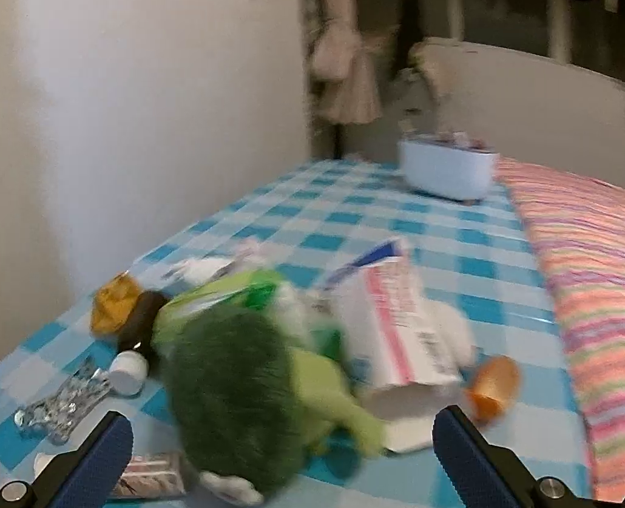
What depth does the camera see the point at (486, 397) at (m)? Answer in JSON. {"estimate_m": 0.228}
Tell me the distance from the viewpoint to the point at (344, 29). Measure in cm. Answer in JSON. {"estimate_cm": 151.0}
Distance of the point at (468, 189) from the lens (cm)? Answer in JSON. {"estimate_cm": 71.9}
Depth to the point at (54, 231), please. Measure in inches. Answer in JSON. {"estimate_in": 21.6}
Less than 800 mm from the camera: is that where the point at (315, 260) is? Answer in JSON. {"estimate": true}
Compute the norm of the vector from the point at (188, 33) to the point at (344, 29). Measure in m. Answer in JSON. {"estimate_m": 0.969}
